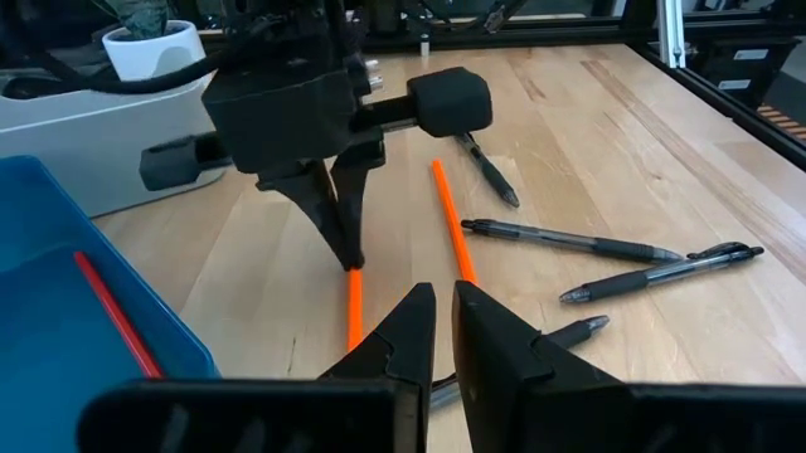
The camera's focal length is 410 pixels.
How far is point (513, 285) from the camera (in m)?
0.249
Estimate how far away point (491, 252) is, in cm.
27.3
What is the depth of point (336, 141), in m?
0.172
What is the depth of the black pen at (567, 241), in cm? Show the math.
Physical size ≈ 13.9 cm
Edges: (461, 224), (680, 259)
Apparent size = √((680 − 461)² + (259 − 224)²) = 222 px
Depth = focal length × physical size / apparent size = 410 × 13.9 / 222 = 25.7 cm
